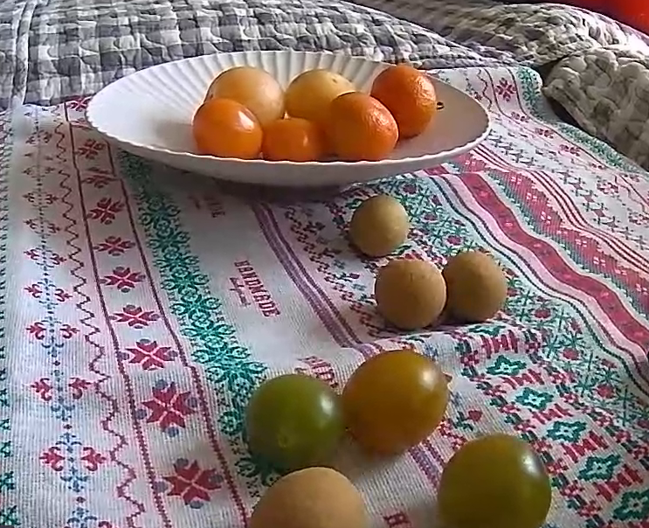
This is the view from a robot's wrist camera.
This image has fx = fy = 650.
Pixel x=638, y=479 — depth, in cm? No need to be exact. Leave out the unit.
17
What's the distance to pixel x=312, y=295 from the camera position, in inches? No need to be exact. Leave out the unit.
10
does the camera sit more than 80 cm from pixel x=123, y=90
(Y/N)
N.
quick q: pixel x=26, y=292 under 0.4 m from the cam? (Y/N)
Y.
